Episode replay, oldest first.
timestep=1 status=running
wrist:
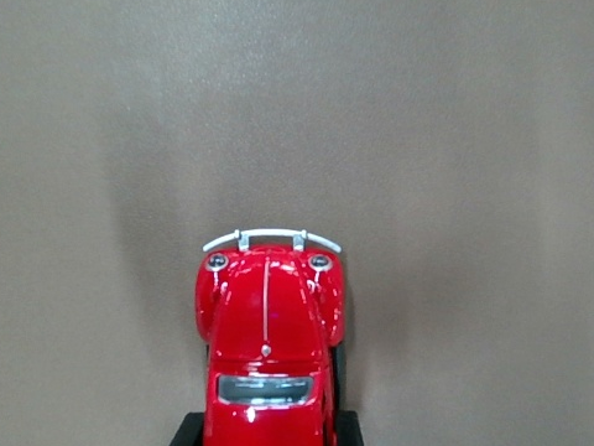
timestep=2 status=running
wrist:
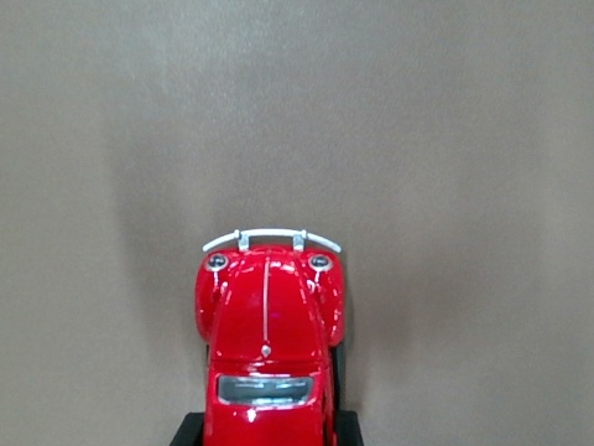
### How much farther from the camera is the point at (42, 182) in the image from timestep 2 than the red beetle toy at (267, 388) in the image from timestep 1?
3.7 cm

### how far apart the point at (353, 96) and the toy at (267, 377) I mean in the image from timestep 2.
9.1 cm

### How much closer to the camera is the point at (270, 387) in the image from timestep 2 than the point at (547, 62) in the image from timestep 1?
2.8 cm

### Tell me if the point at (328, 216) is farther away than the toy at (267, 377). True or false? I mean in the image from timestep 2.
true

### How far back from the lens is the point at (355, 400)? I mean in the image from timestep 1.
16.2 cm

